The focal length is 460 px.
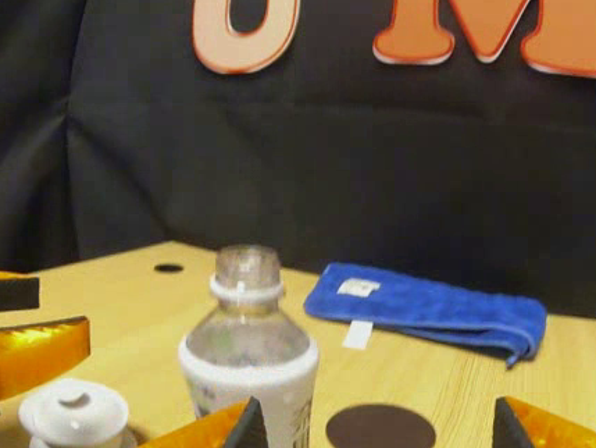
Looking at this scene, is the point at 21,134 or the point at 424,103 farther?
the point at 21,134

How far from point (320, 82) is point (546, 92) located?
0.313 m

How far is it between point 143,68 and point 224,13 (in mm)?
217

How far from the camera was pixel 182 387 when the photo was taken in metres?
0.395

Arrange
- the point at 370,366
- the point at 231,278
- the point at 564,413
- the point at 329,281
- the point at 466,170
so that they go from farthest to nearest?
the point at 329,281, the point at 466,170, the point at 370,366, the point at 564,413, the point at 231,278

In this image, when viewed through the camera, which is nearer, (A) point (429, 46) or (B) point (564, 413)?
(B) point (564, 413)

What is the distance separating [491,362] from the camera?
1.428 ft

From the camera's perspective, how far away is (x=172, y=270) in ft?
2.369

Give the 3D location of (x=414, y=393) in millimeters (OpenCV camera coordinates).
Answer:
(106, 186, 389)

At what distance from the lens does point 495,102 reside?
0.482 m

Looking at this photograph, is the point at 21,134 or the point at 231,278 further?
the point at 21,134

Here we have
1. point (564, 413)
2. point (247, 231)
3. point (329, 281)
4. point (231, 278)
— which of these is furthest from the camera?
point (247, 231)

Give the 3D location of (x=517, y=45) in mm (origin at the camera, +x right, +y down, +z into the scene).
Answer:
(253, -244, 442)

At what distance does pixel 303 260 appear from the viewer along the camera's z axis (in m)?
0.713

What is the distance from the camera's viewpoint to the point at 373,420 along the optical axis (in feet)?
1.140

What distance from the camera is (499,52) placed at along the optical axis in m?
0.458

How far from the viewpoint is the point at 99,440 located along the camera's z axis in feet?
0.758

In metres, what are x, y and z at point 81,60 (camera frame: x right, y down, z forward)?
(-0.505, -0.403, 0.857)

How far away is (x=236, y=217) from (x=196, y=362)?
0.607 m

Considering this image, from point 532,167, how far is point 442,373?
0.976 feet

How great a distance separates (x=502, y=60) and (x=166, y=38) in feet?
2.006

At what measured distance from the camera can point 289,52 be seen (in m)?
0.625

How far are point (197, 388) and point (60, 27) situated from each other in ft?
3.203
